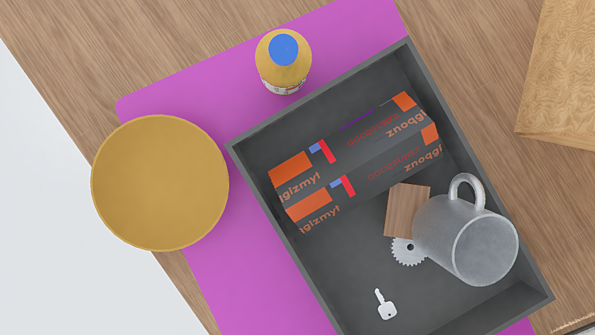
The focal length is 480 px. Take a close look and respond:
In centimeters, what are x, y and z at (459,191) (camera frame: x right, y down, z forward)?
(22.5, 3.4, 66.9)

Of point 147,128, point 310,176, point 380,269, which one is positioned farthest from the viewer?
point 380,269

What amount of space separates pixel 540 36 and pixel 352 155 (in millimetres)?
315

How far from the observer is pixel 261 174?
0.659m

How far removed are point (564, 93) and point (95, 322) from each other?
155.3 centimetres

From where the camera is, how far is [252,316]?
2.216ft

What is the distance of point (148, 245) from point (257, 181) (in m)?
0.164

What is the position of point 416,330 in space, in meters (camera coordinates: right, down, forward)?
(0.167, 0.229, 0.680)

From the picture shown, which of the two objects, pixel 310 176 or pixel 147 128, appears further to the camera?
pixel 147 128

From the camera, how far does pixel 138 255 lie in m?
1.591

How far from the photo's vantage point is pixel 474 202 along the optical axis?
670mm

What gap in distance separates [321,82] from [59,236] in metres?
1.277

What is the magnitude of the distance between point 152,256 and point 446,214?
1.248m

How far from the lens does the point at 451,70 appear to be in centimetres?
66.1

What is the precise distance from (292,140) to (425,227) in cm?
20.9

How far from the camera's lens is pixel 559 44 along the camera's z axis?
595mm

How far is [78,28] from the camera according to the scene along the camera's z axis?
643 mm

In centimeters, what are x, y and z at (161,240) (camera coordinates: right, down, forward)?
(-18.0, 9.6, 63.7)

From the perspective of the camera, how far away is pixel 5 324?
1.594m

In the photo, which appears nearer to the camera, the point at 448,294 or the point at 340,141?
the point at 340,141

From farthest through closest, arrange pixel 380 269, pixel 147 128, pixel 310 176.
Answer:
1. pixel 380 269
2. pixel 147 128
3. pixel 310 176

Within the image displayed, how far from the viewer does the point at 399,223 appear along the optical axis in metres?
0.619
